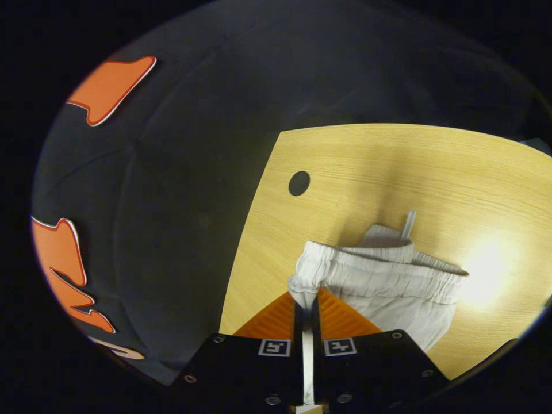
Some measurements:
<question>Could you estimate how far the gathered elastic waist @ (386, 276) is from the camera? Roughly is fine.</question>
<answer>~6 inches.</answer>
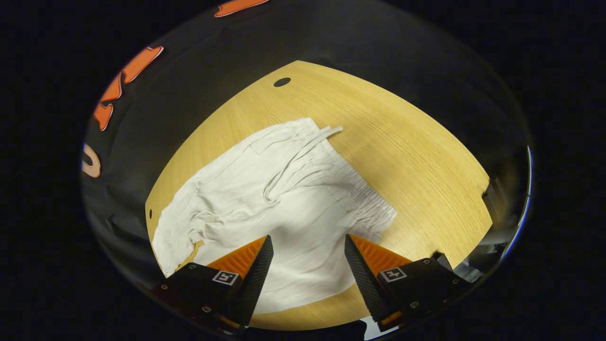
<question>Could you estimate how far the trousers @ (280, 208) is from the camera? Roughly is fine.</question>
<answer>~8 inches.</answer>
